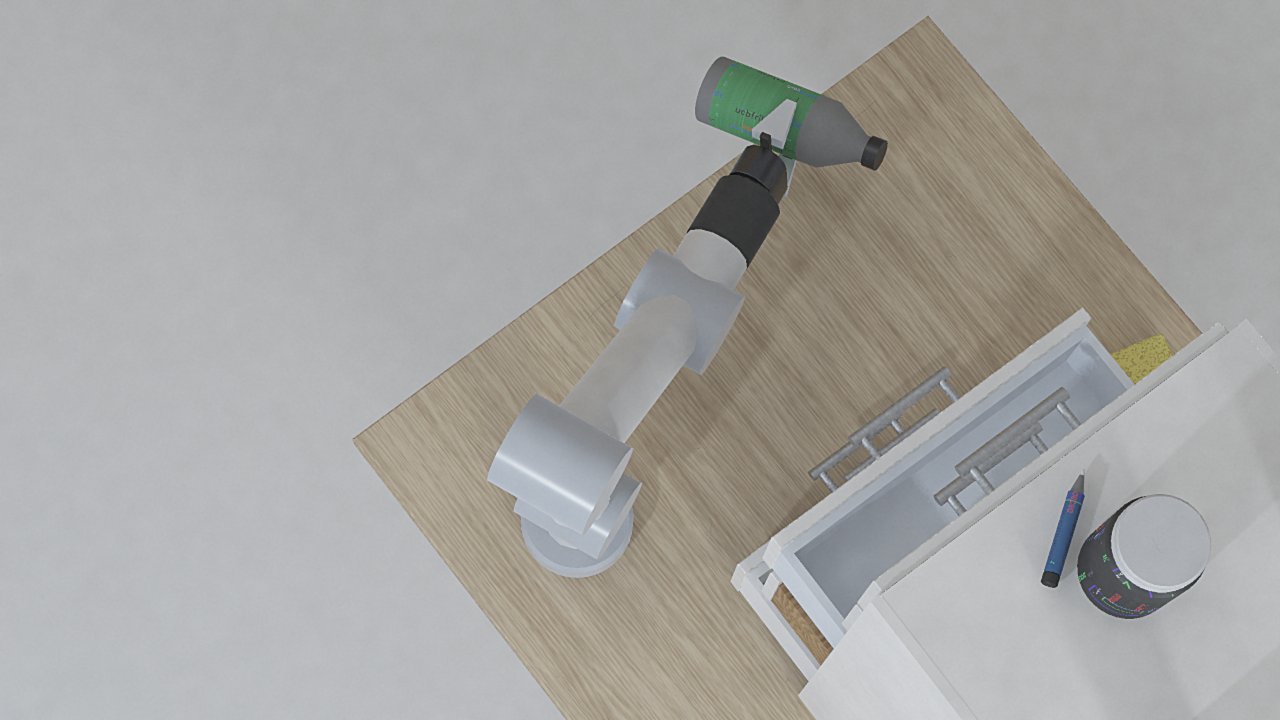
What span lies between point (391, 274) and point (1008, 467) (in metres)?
1.263

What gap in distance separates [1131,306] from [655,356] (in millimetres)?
597

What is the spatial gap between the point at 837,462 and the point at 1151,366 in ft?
1.086

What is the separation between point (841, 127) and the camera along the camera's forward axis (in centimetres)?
221.2

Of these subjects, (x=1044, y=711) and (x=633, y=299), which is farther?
(x=633, y=299)

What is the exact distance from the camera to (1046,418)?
2.135 metres

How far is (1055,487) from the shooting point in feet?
5.859

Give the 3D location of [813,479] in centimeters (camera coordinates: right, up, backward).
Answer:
(16.5, -11.4, -229.0)

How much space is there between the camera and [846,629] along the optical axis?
6.460 ft

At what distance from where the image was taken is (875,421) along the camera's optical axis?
207.5 centimetres

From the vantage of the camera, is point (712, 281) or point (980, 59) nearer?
point (712, 281)

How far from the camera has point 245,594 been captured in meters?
3.066

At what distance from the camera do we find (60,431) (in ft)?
10.213

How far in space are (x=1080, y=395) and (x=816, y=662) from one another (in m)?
0.345

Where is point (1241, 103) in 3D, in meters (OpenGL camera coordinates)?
(0.821, 0.350, -3.284)

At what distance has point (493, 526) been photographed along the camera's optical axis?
2326 millimetres
